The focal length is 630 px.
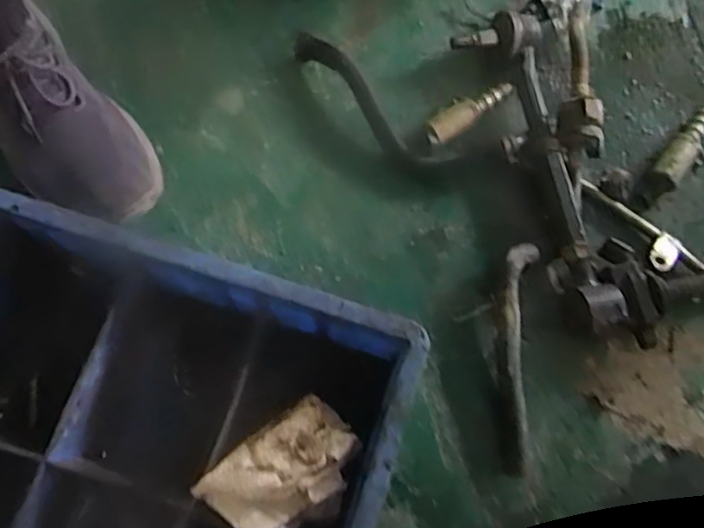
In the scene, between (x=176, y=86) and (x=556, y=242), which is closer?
(x=556, y=242)

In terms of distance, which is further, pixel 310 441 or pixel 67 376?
pixel 67 376

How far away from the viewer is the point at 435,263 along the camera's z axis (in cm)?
53.9

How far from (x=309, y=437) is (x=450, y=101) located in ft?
1.086

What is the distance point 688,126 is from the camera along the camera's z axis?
56.6cm

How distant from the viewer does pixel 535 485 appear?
0.481m

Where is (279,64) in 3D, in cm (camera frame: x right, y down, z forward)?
(-6.9, -18.9, 59.7)

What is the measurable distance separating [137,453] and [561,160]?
1.367 feet

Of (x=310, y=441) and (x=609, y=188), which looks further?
(x=609, y=188)

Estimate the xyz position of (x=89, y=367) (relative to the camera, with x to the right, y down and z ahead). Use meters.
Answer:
(-0.182, 0.072, 0.439)

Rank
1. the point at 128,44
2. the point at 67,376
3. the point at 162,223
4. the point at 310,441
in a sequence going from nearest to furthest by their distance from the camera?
1. the point at 310,441
2. the point at 67,376
3. the point at 162,223
4. the point at 128,44

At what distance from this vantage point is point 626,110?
58.7 centimetres

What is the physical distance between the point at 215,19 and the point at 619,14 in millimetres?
395

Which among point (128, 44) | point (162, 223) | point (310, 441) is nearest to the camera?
point (310, 441)

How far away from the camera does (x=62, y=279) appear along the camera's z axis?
1.658 ft

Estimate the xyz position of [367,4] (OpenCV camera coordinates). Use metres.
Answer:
(0.015, -0.254, 0.620)

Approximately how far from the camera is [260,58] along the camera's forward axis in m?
0.601

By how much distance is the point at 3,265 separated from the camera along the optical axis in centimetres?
48.7

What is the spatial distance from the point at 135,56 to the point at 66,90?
4.64 inches

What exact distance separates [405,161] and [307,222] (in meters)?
0.100

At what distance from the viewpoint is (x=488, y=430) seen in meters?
0.492

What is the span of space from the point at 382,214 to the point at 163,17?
30.0 cm

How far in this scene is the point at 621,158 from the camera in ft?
1.871
